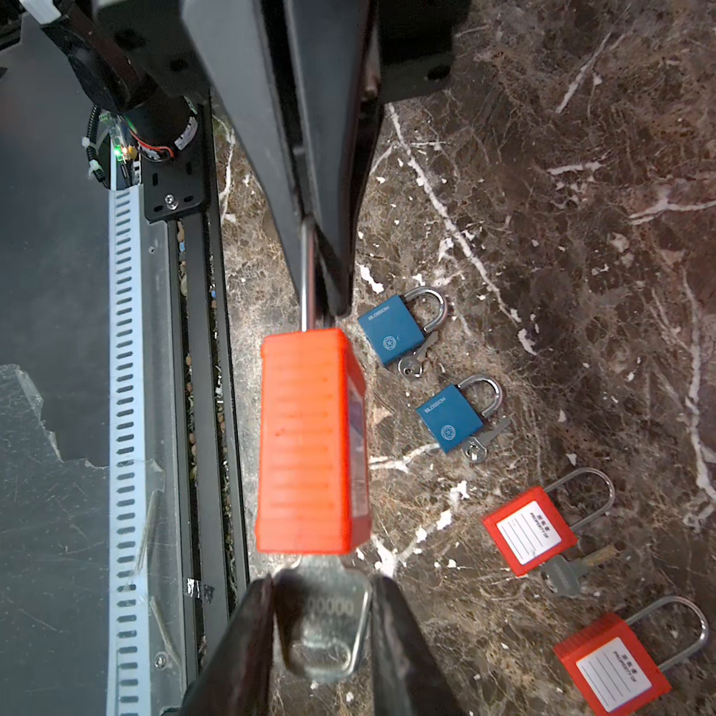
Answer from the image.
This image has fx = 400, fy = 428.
Sideways adjustment for the key at pixel column 323, row 619 (millimeters)?
Answer: 2 mm to the right
